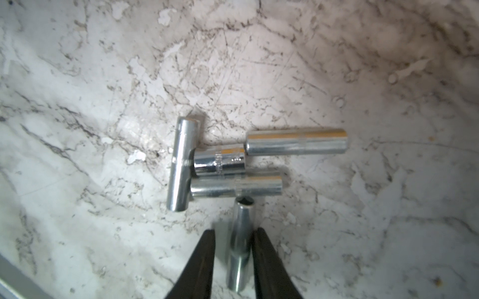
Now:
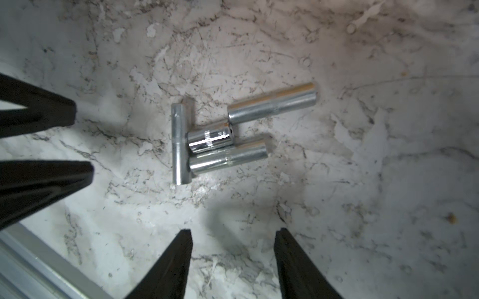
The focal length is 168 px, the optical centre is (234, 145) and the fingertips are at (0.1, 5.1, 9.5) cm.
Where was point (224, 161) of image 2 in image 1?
[232, 191]
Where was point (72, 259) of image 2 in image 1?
[24, 267]
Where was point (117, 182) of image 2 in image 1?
[95, 190]
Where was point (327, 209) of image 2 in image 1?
[327, 256]
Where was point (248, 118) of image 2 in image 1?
[268, 153]
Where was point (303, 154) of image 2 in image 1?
[315, 198]
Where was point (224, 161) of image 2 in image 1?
[231, 190]
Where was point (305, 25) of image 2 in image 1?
[347, 61]
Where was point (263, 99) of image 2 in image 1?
[290, 136]
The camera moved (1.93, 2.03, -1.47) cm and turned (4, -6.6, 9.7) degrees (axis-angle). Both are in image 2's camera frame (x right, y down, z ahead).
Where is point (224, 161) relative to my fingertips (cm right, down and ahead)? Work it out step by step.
Match in image 1: (232, 191)
Lens distortion: small
Corrected for the turn = (232, 191) rotated by (-4, 6.6, -9.7) degrees = (261, 202)
Disparity in y = 202 - 161 = 41 px
Pixels from centre = 202 - 145 = 57 px
Depth = (focal length * move down - pixels from centre * move ahead) / disparity = (168 * 2.03 - 57 * (-1.47)) / 41 = (341.04 - (-83.79)) / 41 = 424.83 / 41 = 10.4 cm
Right of the camera = (x - centre x) * depth / focal length = (224 - 234) * 10.4 / 168 = -0.6 cm
Down from the camera = (y - centre y) * depth / focal length = (161 - 145) * 10.4 / 168 = 1.0 cm
Offset = (right, down, depth) - fingertips = (-0.6, 1.0, 10.4) - (0.1, 5.1, 9.5) = (-0.7, -4.1, 0.9) cm
Would closing now pinch that exact spot? no
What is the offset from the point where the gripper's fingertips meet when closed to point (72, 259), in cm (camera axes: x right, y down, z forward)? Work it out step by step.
Match in image 1: (24, 267)
Lens distortion: small
Corrected for the turn = (24, 267) rotated by (-4, 6.6, -9.7) degrees = (79, 300)
Disparity in y = 300 - 259 = 41 px
Pixels from centre = 300 - 145 = 155 px
Depth = (focal length * move down - pixels from centre * move ahead) / disparity = (168 * 2.03 - 155 * (-1.47)) / 41 = (341.04 - (-227.85)) / 41 = 568.89 / 41 = 13.9 cm
Right of the camera ≈ -13.4 cm
Down from the camera ≈ 8.8 cm
Offset = (right, down, depth) - fingertips = (-13.4, 8.8, 13.9) - (0.1, 5.1, 9.5) = (-13.5, 3.7, 4.4) cm
Would closing now pinch that exact spot? no
